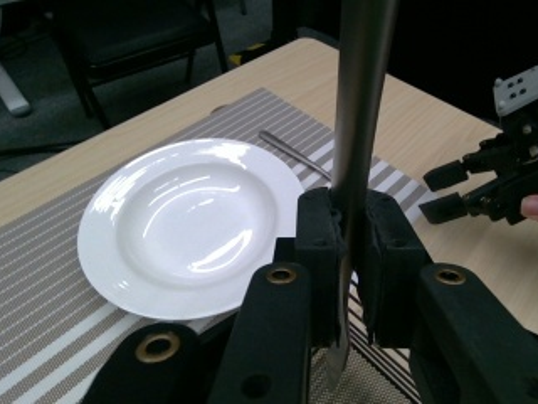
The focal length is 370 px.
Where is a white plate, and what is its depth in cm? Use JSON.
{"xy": [192, 211], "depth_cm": 38.2}
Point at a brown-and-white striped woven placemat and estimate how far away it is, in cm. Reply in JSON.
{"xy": [42, 332], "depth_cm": 30.4}
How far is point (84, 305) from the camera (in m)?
0.320
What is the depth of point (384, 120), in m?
0.510
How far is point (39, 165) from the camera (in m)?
0.425
